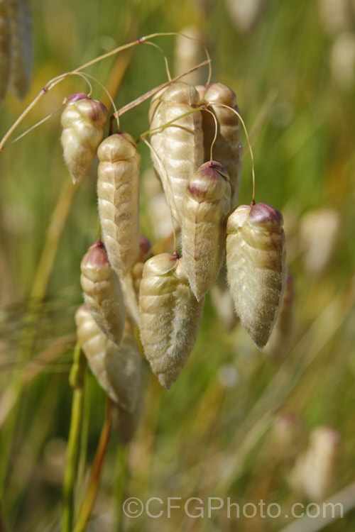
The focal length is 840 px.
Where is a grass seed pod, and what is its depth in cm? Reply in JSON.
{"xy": [120, 200], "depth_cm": 9.8}
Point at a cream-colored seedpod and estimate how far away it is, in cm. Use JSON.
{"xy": [255, 267], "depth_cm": 9.5}
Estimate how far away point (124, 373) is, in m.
0.12
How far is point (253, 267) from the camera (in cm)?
9.5
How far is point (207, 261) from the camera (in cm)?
9.6
